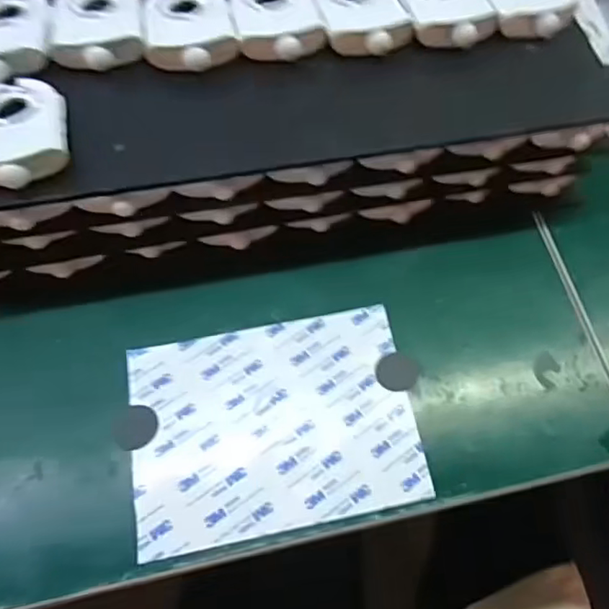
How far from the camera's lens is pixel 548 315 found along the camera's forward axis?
39.3 cm

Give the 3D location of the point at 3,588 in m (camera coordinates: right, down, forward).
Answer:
(-0.162, 0.156, 0.326)

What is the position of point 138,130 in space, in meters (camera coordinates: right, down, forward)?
(-0.101, -0.107, 0.388)

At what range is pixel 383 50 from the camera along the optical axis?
407 millimetres

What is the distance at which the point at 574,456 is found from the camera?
0.342m

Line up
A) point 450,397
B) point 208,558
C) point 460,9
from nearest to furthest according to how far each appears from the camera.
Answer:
1. point 208,558
2. point 450,397
3. point 460,9

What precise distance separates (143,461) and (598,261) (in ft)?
1.138

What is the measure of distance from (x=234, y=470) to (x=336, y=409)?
0.073 m

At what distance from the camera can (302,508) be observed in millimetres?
338

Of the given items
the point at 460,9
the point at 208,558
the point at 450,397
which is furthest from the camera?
the point at 460,9

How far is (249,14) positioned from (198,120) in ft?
0.295

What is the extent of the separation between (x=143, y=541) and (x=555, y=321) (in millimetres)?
301

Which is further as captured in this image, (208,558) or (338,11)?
(338,11)

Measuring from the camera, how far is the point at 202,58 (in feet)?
1.315

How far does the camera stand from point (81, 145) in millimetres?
380

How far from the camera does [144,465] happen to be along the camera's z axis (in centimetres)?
36.0

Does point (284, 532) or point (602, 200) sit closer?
point (284, 532)

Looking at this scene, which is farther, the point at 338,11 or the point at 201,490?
the point at 338,11

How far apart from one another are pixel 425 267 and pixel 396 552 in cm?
32.8

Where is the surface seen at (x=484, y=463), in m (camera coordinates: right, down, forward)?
(0.114, 0.101, 0.347)

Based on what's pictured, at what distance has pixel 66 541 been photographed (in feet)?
1.104

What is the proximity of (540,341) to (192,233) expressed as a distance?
0.251 metres

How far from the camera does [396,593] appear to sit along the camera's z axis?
56.7 cm
